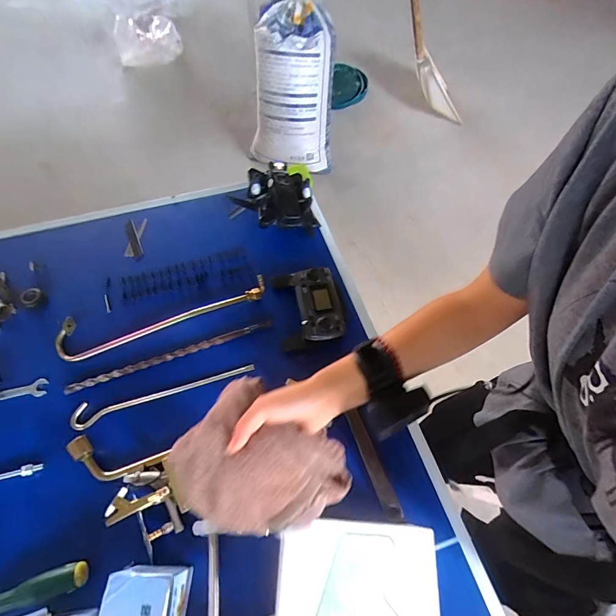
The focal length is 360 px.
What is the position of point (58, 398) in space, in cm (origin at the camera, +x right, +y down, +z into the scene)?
(-39.5, 14.3, 57.3)

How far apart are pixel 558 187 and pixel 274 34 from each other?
1.494m

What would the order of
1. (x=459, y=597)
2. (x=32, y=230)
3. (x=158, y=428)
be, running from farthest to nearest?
(x=32, y=230)
(x=158, y=428)
(x=459, y=597)

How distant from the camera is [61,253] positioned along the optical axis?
2.369 ft

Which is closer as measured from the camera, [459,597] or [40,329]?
[459,597]

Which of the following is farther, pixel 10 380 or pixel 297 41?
pixel 297 41

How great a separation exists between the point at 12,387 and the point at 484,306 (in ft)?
2.284

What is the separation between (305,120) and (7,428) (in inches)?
60.68

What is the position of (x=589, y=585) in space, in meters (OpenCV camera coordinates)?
(0.268, 0.264, 0.346)

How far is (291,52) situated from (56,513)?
157.6 centimetres

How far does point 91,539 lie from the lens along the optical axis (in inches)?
19.30

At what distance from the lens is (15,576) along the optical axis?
1.520 ft

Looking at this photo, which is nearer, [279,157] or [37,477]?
[37,477]

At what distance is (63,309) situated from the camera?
63.6cm

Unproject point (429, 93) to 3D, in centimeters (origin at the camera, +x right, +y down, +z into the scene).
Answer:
(60.3, -106.7, 180.0)

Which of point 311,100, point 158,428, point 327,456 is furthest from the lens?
point 311,100

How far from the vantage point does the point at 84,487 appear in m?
0.512

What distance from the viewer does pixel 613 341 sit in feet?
0.695

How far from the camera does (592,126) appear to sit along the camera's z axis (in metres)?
0.222

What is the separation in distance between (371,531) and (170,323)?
44.2 cm

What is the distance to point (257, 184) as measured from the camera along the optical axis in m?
0.709

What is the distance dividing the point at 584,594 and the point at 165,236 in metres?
0.793

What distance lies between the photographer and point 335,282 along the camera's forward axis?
2.180 ft
